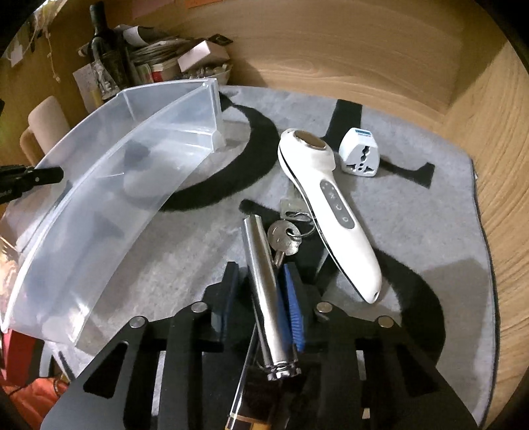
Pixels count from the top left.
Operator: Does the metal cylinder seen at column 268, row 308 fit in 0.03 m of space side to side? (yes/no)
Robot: yes
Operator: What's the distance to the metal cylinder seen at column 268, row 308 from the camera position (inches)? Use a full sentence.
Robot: The camera is separated from the metal cylinder seen at column 268, row 308 by 3.6 in.
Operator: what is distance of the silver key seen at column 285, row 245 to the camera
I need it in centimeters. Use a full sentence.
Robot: In this image, the depth of the silver key seen at column 285, row 245 is roughly 13.7 cm.
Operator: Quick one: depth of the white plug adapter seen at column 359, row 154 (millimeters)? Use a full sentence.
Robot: The range from the camera to the white plug adapter seen at column 359, row 154 is 158 mm.
